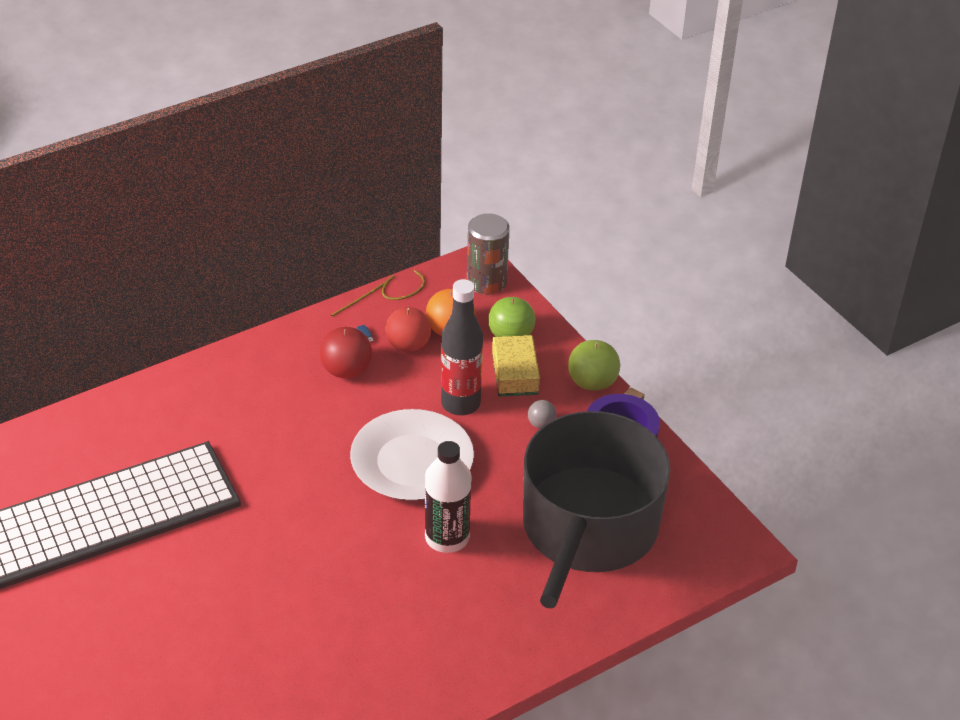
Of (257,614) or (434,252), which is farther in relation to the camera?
(434,252)

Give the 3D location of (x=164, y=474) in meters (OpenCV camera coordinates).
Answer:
(-0.449, 0.163, 2.374)

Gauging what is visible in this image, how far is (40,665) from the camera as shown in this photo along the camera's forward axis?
215.3cm

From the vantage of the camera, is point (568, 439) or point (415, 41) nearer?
point (568, 439)

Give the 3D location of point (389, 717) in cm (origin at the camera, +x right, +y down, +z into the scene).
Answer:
(-11.5, 45.2, 210.9)

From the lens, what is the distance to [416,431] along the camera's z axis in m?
2.462

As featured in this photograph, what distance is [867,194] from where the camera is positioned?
11.596ft

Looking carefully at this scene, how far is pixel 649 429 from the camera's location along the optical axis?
7.935 feet

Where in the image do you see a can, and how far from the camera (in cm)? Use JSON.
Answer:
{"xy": [488, 253], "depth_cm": 262.8}

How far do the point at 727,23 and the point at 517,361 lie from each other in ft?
4.923

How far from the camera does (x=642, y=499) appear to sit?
2.379 metres

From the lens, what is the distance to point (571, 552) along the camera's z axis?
2148mm

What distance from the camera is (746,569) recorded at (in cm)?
229.7

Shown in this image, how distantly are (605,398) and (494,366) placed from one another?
199mm

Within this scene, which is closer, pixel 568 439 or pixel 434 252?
pixel 568 439

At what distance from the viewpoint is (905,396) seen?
3.591 meters

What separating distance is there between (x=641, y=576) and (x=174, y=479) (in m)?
0.673

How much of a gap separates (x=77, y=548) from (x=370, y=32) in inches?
101.45
